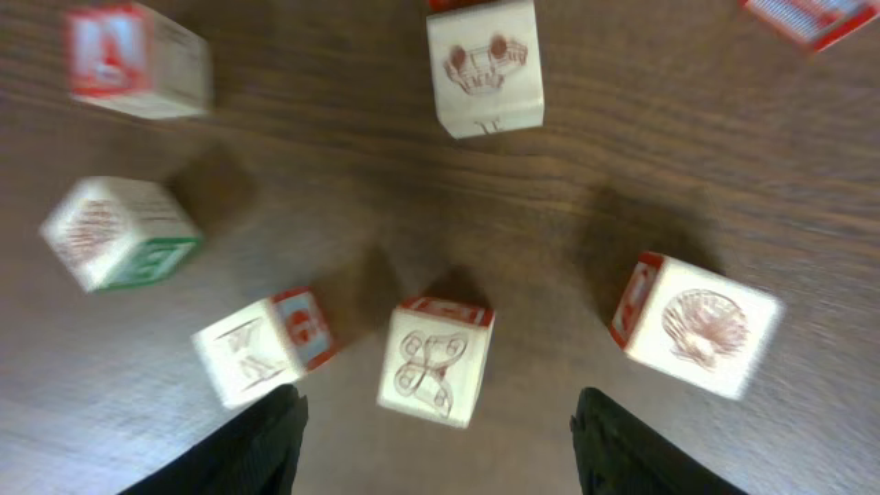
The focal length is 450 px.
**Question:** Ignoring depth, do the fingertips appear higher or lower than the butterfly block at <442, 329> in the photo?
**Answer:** In the photo, the fingertips appear lower than the butterfly block at <442, 329>.

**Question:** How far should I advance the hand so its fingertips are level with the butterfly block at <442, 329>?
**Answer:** Roughly 1.9in ahead of the tips.

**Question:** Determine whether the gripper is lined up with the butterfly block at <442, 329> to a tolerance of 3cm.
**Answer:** yes

